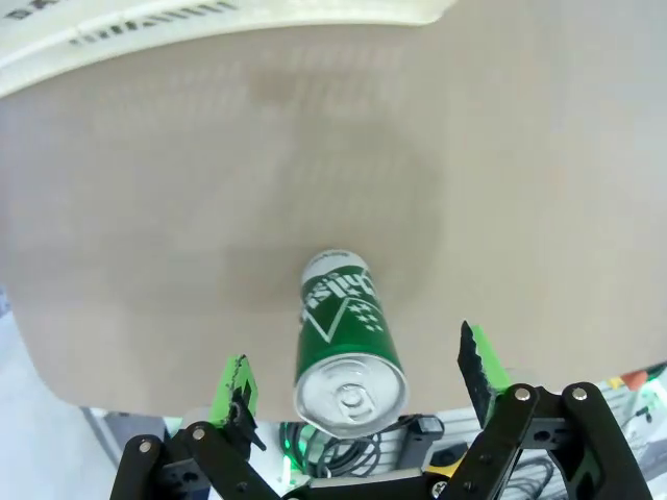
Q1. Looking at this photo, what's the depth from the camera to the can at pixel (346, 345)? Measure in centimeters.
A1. 16.3 cm

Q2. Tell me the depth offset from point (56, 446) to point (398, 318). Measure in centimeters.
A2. -84.1 cm

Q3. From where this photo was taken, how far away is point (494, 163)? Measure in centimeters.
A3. 26.4 cm

